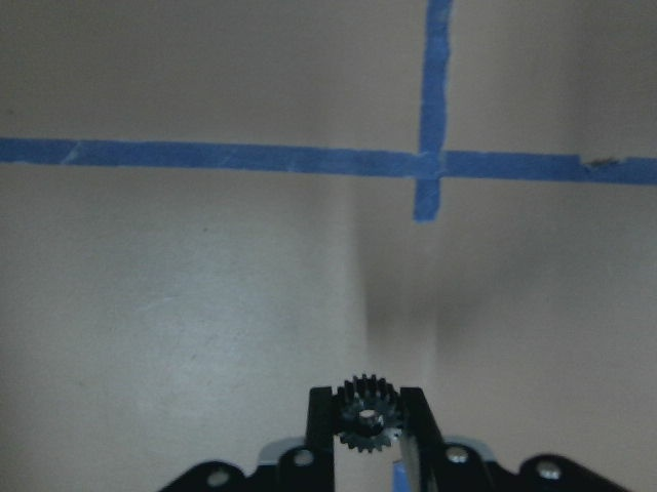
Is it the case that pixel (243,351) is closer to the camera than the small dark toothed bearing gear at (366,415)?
no
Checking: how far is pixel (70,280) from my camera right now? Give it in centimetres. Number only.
19.6
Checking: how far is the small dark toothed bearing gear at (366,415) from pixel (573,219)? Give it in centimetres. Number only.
10.8
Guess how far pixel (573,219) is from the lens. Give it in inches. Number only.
7.1
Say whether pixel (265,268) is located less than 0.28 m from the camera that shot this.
yes
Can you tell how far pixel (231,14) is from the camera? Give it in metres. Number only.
0.174
